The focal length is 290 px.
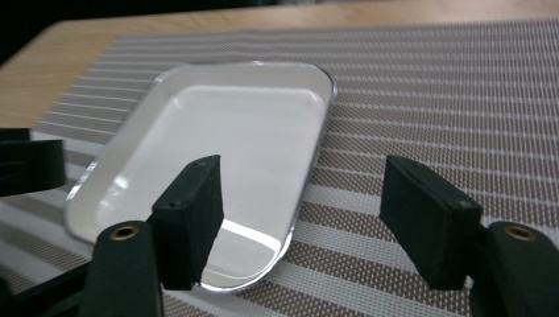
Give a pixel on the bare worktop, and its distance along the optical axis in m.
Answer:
(58, 73), 0.336 m

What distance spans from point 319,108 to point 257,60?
86 mm

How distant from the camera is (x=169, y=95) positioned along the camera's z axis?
23.8 cm

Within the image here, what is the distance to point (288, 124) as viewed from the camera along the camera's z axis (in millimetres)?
194

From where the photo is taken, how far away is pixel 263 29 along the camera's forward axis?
0.893 ft

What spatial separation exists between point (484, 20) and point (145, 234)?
252mm

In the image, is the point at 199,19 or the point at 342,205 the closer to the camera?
the point at 342,205

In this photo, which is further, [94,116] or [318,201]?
[94,116]

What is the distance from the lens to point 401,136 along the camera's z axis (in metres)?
0.17

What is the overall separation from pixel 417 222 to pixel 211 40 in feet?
0.88

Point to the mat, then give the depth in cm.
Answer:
[463,99], 17.0 cm

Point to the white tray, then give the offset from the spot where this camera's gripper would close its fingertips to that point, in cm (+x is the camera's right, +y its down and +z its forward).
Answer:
(218, 139), offset (-5.2, -2.0, 9.1)

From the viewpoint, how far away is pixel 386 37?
0.22 meters

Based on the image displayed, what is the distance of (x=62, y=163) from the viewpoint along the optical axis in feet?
0.45

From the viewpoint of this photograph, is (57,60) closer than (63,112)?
No

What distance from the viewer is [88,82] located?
30.2 cm

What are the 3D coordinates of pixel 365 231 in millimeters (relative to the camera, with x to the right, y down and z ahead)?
(43, 36, 141)

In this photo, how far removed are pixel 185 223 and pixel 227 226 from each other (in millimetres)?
98

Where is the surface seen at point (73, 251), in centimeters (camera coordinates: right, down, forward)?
(-13.2, 6.0, 18.2)

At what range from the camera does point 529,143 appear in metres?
0.14
